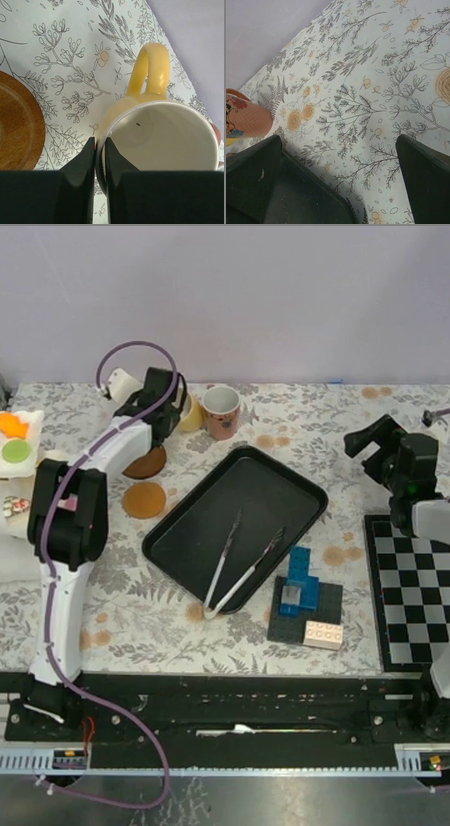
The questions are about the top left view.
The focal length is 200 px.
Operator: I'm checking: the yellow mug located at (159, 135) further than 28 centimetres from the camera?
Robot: no
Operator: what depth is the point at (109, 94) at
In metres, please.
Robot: about 0.226 metres
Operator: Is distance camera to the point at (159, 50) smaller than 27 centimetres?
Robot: yes
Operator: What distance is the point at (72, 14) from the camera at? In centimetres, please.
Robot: about 19.6 centimetres
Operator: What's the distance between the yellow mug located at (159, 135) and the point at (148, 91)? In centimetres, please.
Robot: about 5.9 centimetres
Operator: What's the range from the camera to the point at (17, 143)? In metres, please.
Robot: about 0.169 metres
